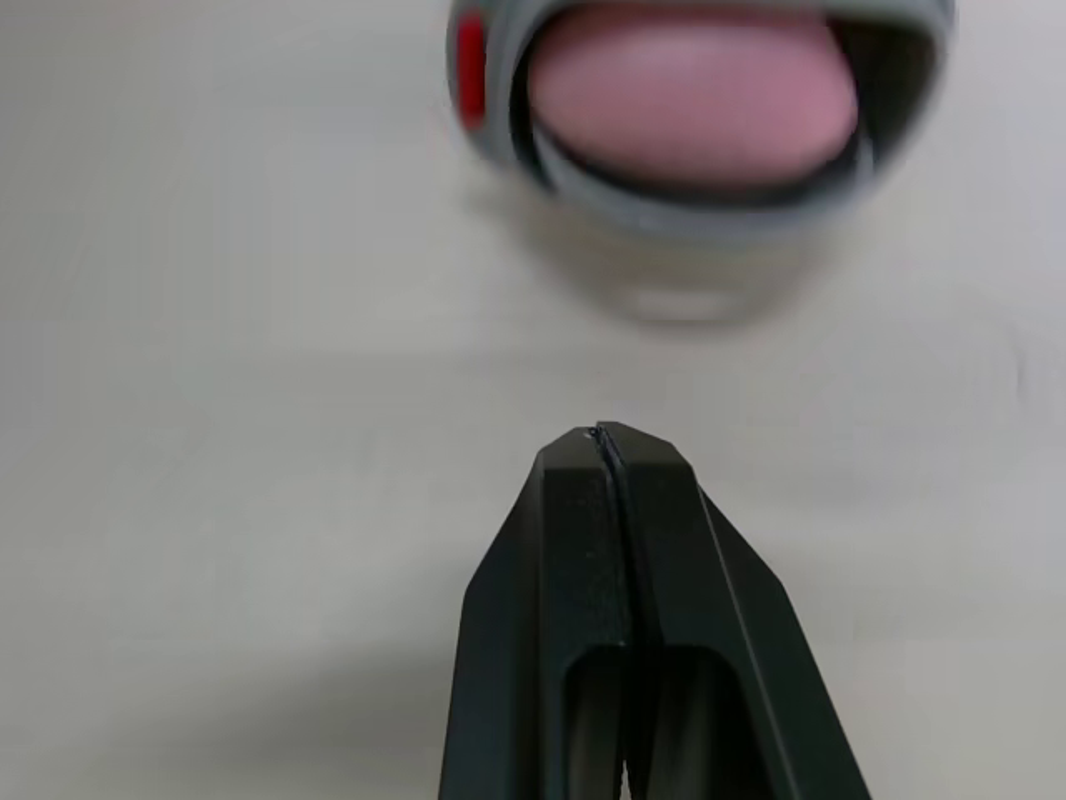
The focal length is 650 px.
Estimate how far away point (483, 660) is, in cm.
6.0
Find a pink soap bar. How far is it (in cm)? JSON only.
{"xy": [705, 67], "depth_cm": 9.8}
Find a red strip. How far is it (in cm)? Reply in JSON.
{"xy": [472, 25], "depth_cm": 10.6}
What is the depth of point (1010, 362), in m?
0.130
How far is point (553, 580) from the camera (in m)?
0.060
